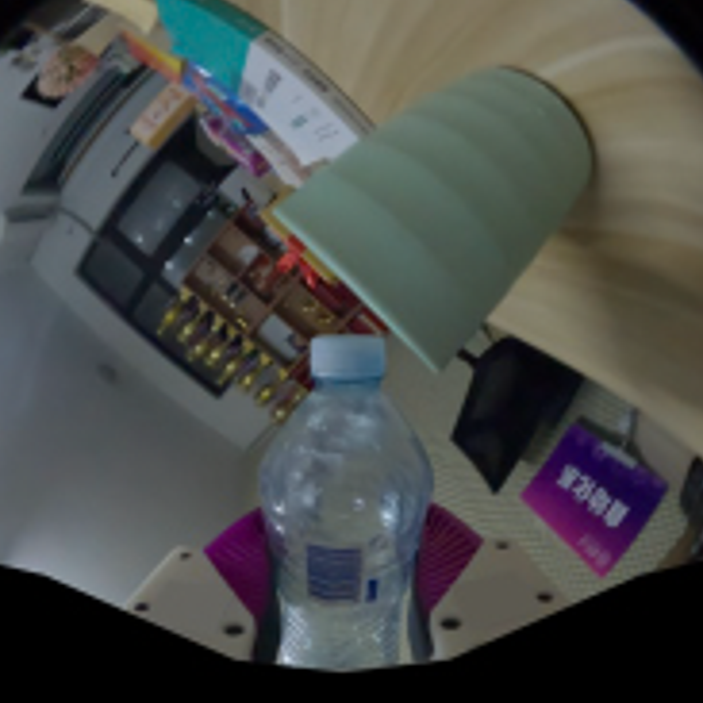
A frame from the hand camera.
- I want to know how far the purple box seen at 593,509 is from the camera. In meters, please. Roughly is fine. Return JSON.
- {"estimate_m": 0.93}
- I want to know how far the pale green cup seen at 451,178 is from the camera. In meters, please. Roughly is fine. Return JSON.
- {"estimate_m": 0.08}
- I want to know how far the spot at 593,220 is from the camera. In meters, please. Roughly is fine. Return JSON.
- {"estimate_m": 0.11}
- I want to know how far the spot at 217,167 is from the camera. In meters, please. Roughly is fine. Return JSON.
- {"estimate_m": 2.77}
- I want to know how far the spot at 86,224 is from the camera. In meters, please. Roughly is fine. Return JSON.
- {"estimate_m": 2.60}
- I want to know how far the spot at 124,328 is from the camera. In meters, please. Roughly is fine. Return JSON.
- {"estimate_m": 3.09}
